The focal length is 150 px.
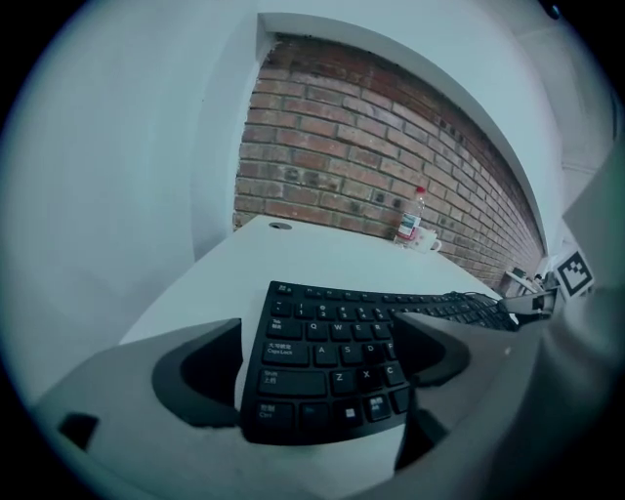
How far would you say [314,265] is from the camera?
24.8 centimetres

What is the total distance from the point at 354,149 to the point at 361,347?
1.743ft

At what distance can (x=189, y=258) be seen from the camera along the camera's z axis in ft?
1.010

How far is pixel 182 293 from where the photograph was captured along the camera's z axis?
0.122 m

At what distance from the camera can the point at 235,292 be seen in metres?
0.149

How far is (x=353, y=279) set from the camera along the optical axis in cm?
23.1

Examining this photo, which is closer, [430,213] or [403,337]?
[403,337]

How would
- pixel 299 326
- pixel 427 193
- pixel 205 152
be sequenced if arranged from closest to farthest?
pixel 299 326 → pixel 205 152 → pixel 427 193

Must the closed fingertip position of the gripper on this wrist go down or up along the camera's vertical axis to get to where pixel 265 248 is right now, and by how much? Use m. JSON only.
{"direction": "up", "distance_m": 0.054}

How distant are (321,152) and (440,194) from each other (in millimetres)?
534

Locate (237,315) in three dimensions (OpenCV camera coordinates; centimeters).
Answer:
(-7.4, 6.3, 12.3)

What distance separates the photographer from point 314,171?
447 mm

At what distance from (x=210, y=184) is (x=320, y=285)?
0.386m

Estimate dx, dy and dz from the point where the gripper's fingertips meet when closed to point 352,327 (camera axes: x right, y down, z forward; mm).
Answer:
(21, 11, 1)

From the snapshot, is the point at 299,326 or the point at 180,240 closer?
the point at 299,326

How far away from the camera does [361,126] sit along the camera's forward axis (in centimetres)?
39.9

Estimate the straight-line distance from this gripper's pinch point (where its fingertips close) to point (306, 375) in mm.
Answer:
46

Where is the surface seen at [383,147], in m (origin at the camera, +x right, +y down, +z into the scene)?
(0.233, -0.352, 0.431)

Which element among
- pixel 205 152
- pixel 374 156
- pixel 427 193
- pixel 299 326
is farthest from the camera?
pixel 427 193

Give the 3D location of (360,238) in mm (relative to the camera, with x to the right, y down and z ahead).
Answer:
(147, -33, 475)

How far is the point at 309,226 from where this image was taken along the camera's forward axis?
47.6 centimetres

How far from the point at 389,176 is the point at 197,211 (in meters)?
0.607

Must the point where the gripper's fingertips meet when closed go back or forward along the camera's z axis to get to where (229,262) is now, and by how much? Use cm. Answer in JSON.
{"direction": "forward", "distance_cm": 8.9}

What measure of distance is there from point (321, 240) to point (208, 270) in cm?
25.8

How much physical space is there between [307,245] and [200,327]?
273mm

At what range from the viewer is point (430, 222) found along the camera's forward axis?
0.553 m

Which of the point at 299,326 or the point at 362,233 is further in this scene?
the point at 362,233
